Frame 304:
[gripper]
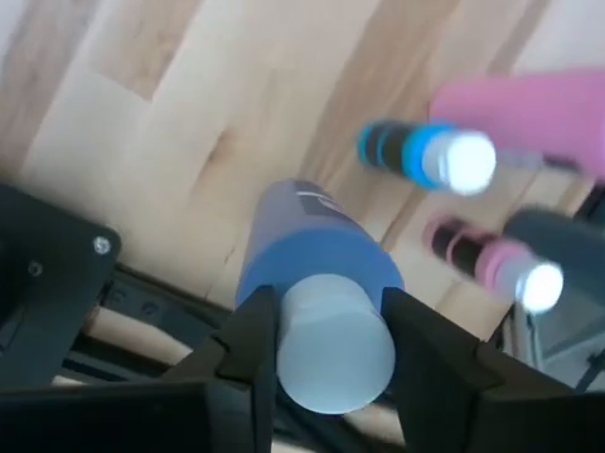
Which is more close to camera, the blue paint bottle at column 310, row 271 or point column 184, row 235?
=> the blue paint bottle at column 310, row 271
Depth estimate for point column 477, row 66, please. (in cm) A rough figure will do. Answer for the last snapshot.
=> 28 cm
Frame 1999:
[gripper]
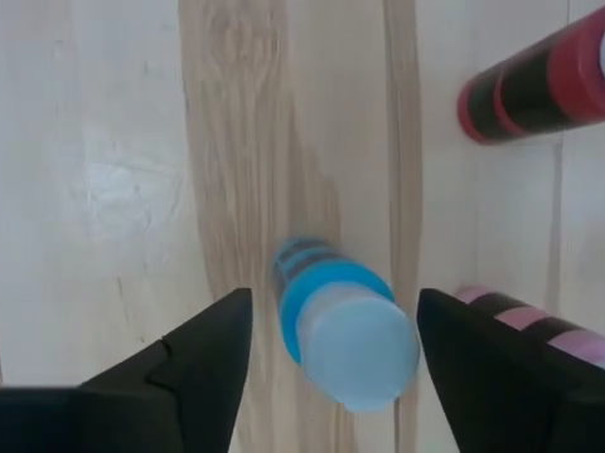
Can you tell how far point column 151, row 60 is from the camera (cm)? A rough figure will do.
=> 17 cm
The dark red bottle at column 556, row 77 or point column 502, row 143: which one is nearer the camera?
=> the dark red bottle at column 556, row 77
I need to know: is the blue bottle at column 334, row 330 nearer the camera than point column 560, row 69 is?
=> yes
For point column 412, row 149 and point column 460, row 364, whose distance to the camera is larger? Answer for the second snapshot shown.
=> point column 412, row 149
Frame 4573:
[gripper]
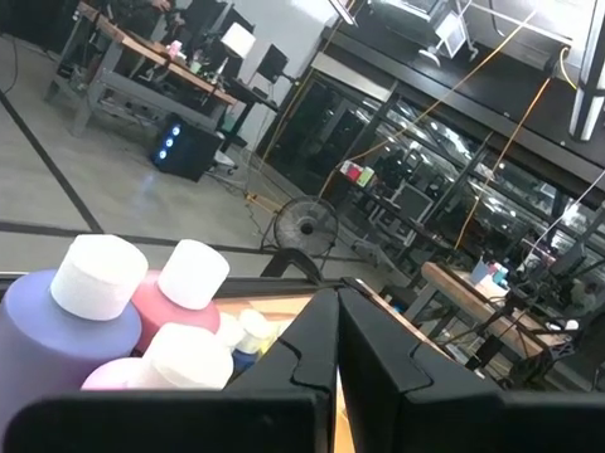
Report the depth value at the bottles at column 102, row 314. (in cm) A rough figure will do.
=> 15 cm
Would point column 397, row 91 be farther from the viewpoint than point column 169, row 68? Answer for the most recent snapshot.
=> yes
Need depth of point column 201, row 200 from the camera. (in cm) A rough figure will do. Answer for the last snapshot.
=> 367 cm
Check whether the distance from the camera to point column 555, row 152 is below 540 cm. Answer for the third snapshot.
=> yes
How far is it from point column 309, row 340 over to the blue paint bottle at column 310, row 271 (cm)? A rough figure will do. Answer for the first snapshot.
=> 3 cm
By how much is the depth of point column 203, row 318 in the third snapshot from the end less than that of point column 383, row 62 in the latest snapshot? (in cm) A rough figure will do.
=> 453 cm
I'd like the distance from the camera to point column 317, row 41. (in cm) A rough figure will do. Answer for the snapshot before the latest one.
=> 18 cm
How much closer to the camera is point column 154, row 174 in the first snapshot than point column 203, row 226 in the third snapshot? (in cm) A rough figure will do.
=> 296 cm
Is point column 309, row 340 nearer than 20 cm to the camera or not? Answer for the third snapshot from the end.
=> yes
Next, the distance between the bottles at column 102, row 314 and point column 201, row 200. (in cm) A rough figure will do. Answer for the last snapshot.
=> 364 cm
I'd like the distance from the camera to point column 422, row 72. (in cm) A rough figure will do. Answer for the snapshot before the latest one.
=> 19 cm
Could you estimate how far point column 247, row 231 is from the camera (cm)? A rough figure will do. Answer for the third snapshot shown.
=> 369 cm
